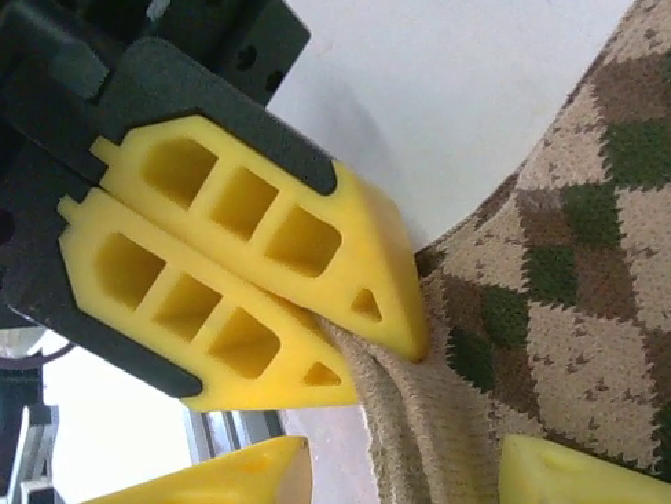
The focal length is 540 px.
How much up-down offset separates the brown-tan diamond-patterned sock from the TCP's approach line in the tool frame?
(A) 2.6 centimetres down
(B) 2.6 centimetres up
(B)
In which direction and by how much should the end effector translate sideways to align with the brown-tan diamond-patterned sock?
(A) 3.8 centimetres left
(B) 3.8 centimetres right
(B)
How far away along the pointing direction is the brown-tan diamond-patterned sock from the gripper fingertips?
0.9 centimetres.
